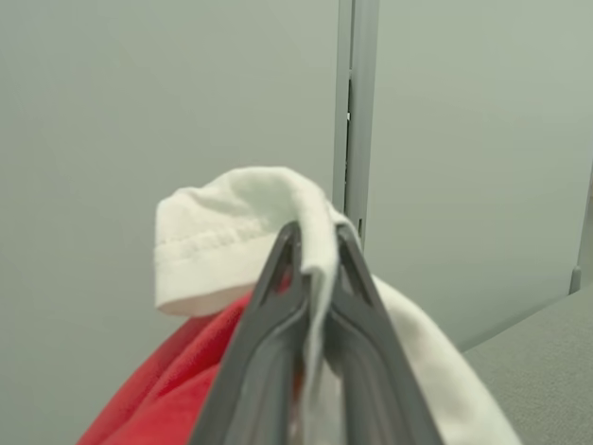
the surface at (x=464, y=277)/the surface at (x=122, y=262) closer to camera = the surface at (x=122, y=262)
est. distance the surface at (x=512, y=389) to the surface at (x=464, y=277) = 20.8 inches
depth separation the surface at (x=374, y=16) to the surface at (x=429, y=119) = 5.2 inches
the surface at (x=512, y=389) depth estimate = 22.0 inches
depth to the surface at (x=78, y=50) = 19.3 inches
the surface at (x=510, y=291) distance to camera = 47.8 inches
